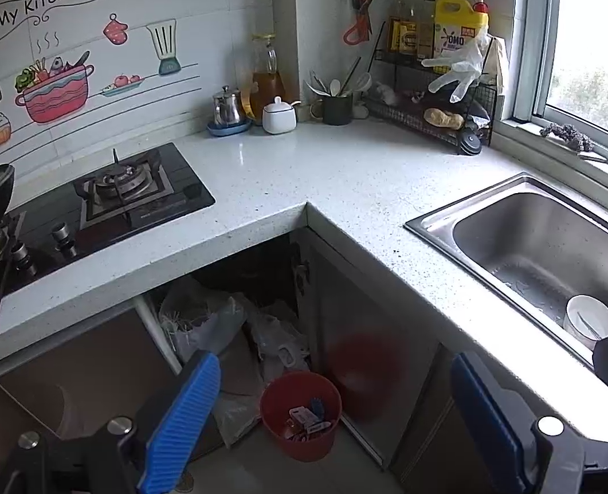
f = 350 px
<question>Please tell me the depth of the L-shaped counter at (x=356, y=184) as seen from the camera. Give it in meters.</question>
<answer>Roughly 0.677 meters.</answer>
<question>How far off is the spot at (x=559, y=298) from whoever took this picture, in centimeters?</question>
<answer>I'd estimate 64.6 centimeters.</answer>
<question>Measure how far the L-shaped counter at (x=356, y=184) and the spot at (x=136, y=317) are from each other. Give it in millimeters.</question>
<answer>That's roughly 494 millimeters.</answer>
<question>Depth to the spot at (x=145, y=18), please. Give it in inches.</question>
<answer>29.5 inches or so.</answer>
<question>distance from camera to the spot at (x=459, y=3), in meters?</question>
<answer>0.663 meters from the camera.</answer>
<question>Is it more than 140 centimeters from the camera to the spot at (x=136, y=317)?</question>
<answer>no</answer>
